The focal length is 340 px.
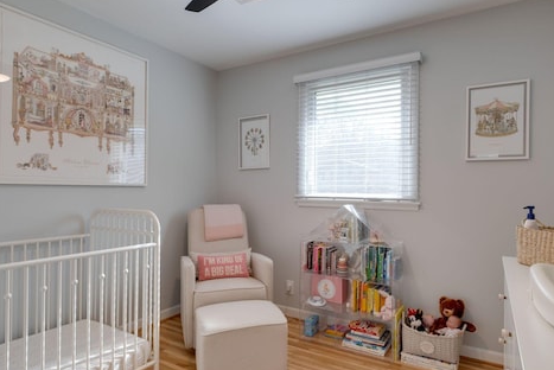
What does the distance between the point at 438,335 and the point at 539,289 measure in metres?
1.56

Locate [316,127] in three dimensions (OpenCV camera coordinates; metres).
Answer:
(0.35, -0.51, 3.04)

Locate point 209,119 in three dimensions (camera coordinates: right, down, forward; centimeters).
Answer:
(-70, -68, 356)

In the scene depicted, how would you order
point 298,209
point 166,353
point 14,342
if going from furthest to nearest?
point 298,209, point 166,353, point 14,342

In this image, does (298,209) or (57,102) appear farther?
(298,209)

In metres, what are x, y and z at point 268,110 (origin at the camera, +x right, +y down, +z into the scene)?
(-0.08, -0.71, 3.28)

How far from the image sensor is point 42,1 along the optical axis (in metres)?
2.24

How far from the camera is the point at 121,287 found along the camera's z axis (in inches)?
109

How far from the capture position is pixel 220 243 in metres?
2.98

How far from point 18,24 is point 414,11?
2.56 meters

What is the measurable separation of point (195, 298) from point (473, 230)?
1.99 meters

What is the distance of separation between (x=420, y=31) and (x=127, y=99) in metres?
2.32

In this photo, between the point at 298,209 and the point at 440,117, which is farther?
the point at 298,209

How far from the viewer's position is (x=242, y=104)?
3452 mm

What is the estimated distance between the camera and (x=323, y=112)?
2996mm

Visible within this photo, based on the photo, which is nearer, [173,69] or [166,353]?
[166,353]

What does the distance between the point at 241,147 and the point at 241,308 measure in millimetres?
1737

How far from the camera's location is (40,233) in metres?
2.23

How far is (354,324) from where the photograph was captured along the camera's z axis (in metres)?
2.60

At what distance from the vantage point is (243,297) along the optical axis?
2.44 meters

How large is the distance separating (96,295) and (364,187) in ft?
7.28

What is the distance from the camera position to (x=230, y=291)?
7.93 ft

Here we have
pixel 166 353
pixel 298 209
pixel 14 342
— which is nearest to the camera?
pixel 14 342
